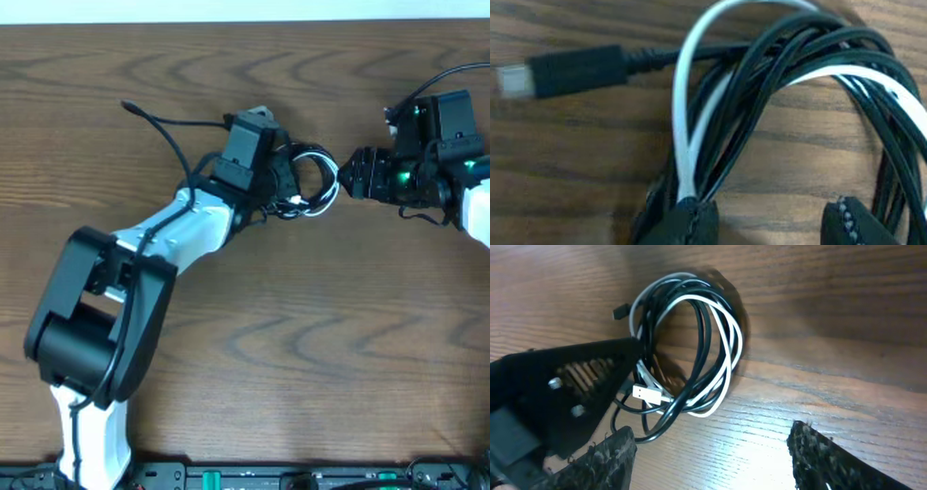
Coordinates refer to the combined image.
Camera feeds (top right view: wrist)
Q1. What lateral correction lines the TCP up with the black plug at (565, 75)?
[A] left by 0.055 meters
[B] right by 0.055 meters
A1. [A]

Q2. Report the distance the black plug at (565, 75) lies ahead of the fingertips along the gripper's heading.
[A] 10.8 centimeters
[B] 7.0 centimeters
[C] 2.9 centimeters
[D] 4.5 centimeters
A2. [C]

